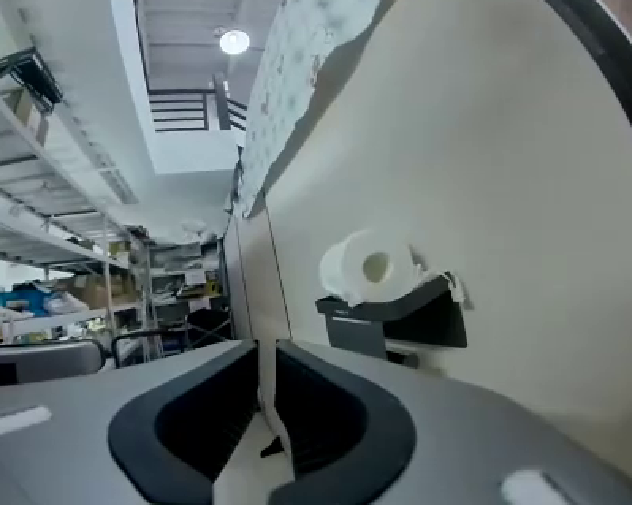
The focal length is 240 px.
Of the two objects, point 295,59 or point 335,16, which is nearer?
point 335,16

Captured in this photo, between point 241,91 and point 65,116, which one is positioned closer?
point 65,116

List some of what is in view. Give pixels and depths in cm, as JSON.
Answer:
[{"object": "roll", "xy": [377, 269], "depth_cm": 29.9}]

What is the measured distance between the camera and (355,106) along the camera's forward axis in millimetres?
369

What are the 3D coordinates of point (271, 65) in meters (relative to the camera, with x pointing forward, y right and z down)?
(0.598, -0.114, -0.573)

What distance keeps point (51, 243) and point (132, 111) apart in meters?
1.351

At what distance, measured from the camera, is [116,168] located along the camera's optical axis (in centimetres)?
223.2

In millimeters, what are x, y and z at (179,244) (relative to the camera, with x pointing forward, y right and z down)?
(3225, -2040, -88)

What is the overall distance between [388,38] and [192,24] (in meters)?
5.498

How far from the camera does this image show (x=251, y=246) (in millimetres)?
1318

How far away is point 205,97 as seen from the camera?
300.9 cm

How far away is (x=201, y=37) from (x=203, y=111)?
230.5cm

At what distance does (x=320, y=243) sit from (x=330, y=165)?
0.598 ft

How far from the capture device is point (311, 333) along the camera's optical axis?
691 mm

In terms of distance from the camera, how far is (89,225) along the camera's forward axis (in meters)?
1.761

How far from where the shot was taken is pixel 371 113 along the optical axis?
0.342m

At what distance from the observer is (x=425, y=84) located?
0.251 metres
